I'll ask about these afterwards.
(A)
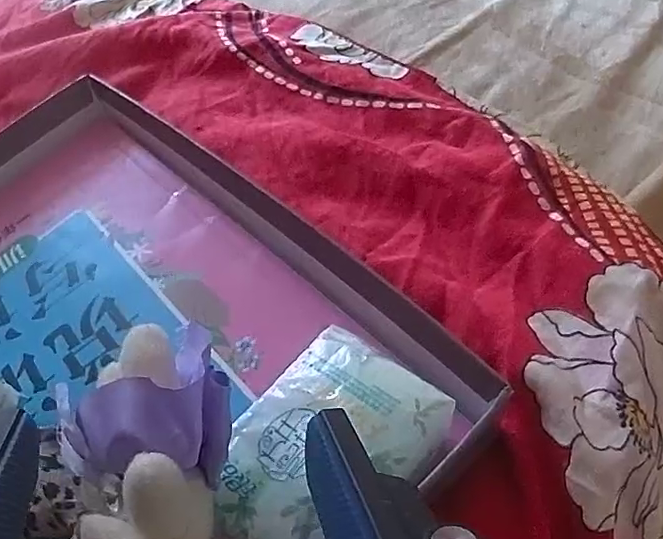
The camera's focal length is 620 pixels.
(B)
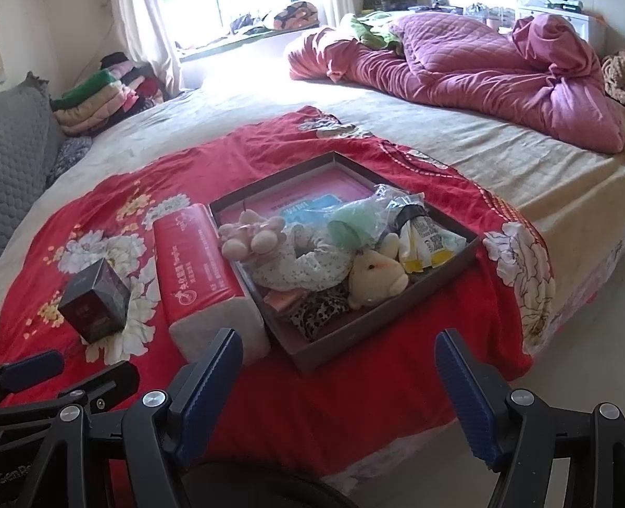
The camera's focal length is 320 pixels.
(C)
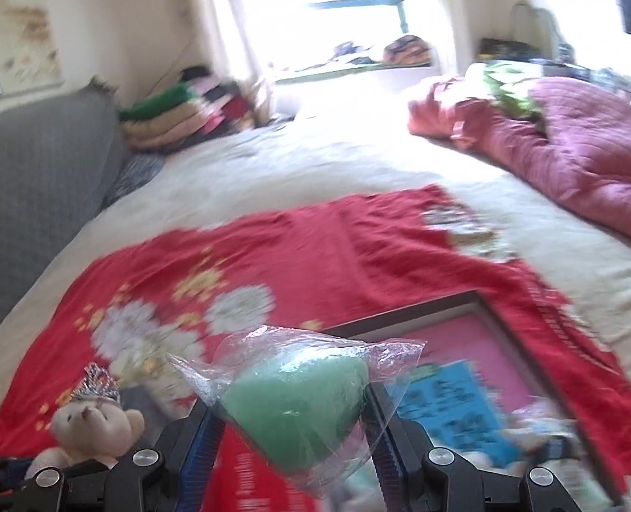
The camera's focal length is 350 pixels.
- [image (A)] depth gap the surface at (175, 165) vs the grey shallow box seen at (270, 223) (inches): 1.9
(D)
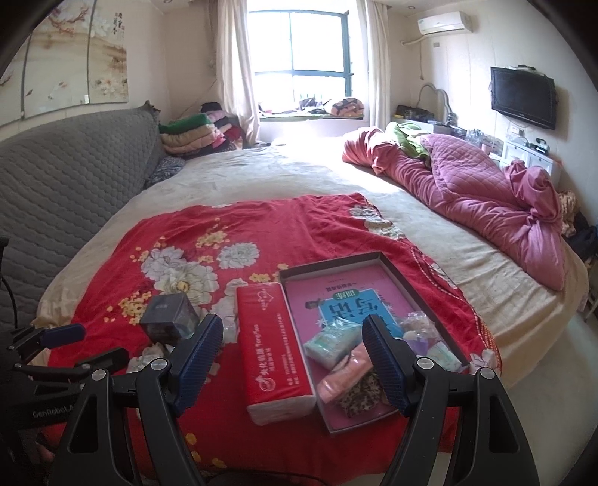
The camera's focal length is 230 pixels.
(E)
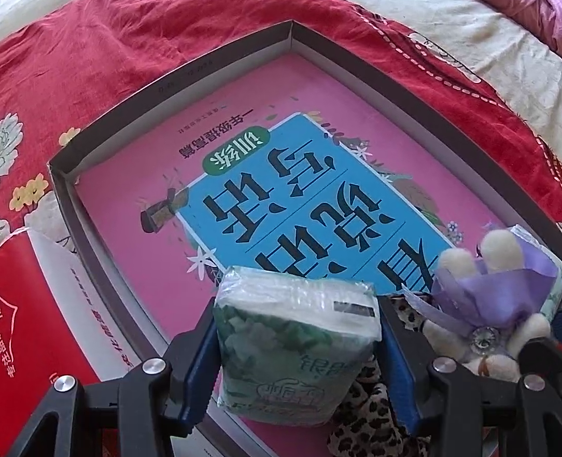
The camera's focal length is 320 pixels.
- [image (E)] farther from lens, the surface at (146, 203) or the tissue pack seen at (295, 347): surface at (146, 203)
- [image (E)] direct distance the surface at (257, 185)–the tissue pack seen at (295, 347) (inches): 4.8
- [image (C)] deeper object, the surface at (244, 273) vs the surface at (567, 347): surface at (244, 273)
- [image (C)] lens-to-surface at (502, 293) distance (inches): 15.7
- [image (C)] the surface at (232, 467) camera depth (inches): 7.7
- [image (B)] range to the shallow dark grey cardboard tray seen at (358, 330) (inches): 10.5
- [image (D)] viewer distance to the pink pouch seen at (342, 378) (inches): 9.6
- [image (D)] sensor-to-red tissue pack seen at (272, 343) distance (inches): 9.9
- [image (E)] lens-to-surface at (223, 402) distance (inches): 4.7
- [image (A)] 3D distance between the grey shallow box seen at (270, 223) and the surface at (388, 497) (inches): 6.9
